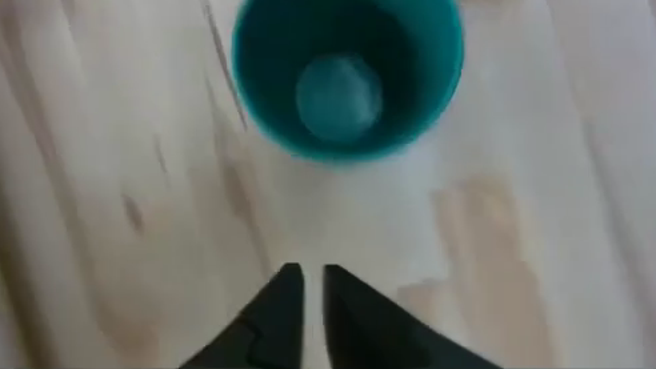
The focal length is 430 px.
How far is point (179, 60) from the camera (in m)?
0.26
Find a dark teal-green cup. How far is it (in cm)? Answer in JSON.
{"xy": [368, 9], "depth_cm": 18.6}
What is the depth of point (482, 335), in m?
0.25
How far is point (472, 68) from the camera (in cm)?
23.5
